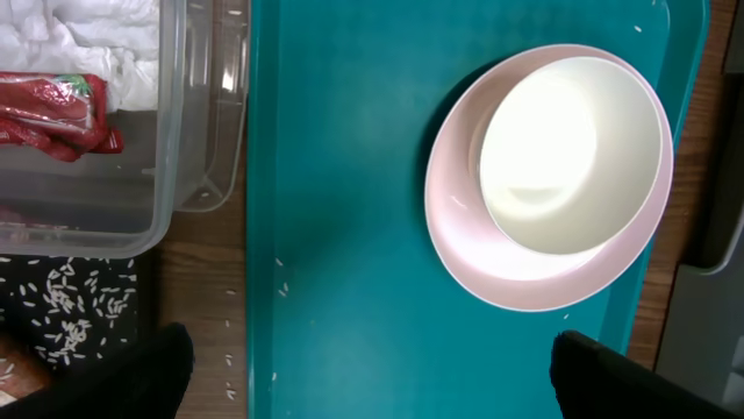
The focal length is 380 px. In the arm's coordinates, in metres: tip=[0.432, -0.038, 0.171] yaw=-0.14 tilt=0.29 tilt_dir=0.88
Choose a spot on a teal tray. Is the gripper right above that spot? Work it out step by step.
Teal tray: pixel (348, 175)
Spot straight below the gripper: (333, 207)
Offset right in the image: about 0.011 m
Offset up in the image: about 0.023 m
Image right, in the arm's axes = (cos(yaw), sin(yaw)) = (cos(-0.14), sin(-0.14)) = (0.990, -0.140)
Image up, in the arm's axes = (-sin(yaw), cos(yaw)) = (0.140, 0.990)
Move = offset right * image right + offset up * image up = 0.011 * (0.990, -0.140) + 0.023 * (0.140, 0.990) = (0.014, 0.021) m
Goal = tip + move = (0.432, -0.038) + (0.014, 0.021) = (0.446, -0.017) m
Length of the move = sqrt(0.014^2 + 0.021^2) = 0.025 m
Lined up (within 0.02 m)? 0.025 >= 0.02, so no
